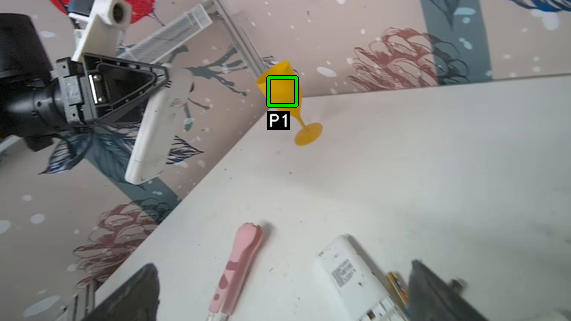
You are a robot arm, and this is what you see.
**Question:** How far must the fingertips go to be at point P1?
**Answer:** Distance is 43.3 centimetres.

